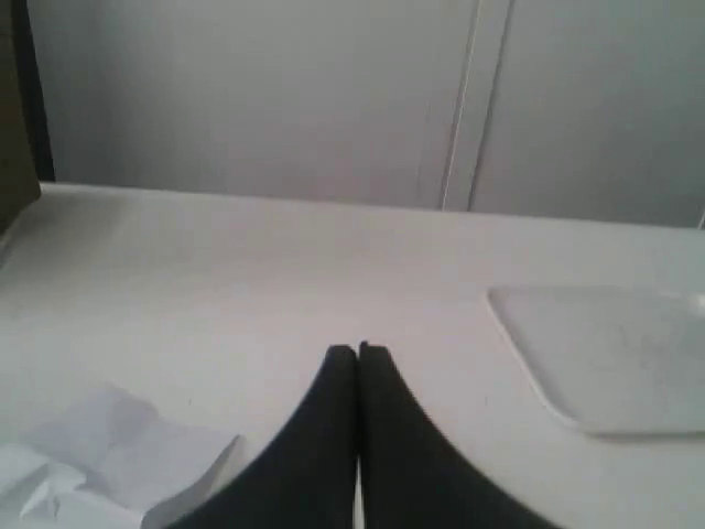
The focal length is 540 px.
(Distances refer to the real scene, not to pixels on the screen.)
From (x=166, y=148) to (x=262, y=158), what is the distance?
0.195 metres

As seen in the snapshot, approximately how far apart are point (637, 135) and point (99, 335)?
110.9cm

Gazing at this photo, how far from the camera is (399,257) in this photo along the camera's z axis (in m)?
0.617

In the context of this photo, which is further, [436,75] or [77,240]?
[436,75]

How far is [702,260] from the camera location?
2.267 feet

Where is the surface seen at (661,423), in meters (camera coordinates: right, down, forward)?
(0.231, 0.137, 0.408)

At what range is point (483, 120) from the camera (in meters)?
1.128

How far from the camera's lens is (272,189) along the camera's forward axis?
1173 mm

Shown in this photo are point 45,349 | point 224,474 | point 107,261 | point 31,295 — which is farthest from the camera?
point 107,261

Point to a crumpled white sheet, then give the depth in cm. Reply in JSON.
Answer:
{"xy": [122, 451], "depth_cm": 33.4}

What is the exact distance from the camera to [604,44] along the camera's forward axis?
106.5 centimetres

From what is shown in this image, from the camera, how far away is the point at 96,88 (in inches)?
41.75

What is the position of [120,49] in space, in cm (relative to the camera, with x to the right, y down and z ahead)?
(-43.3, -35.9, 102.9)

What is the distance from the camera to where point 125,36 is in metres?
1.021

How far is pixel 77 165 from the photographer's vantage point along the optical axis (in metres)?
1.130

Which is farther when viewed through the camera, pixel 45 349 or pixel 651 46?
pixel 651 46

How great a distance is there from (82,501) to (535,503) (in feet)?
0.851

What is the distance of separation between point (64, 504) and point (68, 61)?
0.966 meters
